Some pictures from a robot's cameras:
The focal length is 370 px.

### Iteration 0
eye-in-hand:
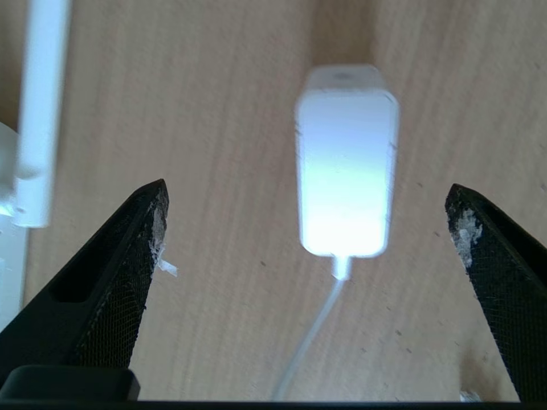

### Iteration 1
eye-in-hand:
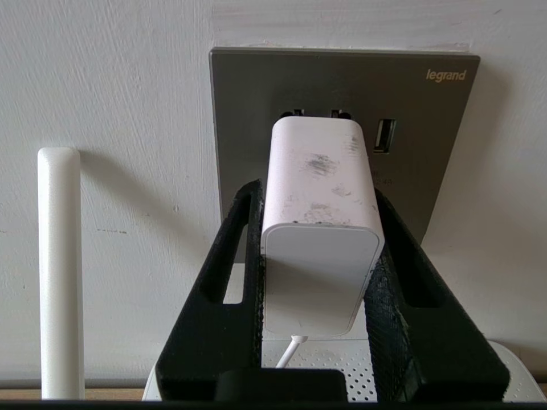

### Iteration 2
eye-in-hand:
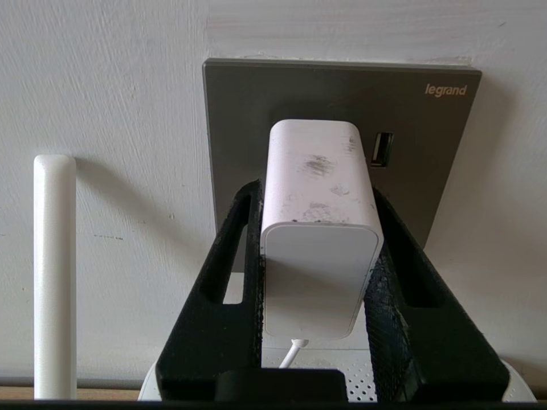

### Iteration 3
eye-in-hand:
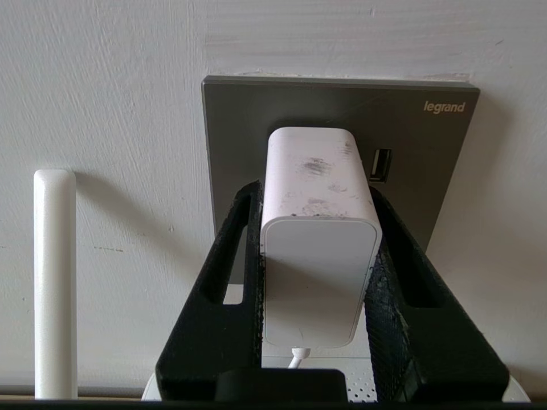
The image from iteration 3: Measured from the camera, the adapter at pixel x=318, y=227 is nine centimetres away.
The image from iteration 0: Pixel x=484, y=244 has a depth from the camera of ten centimetres.
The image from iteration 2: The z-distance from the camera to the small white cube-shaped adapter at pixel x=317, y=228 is nine centimetres.
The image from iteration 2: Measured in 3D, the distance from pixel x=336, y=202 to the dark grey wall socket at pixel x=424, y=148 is five centimetres.
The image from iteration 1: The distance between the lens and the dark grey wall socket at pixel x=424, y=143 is thirteen centimetres.
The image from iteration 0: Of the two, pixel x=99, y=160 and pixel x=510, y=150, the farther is pixel x=99, y=160.
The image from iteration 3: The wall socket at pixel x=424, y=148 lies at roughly thirteen centimetres from the camera.
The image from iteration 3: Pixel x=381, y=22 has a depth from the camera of eleven centimetres.
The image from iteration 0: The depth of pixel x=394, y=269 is twenty centimetres.
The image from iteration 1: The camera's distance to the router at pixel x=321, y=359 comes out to twenty-one centimetres.
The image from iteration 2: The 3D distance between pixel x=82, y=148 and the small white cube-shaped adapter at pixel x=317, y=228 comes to ten centimetres.
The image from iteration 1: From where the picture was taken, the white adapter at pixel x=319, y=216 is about nine centimetres away.
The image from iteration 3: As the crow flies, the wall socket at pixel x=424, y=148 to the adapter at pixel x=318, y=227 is six centimetres.
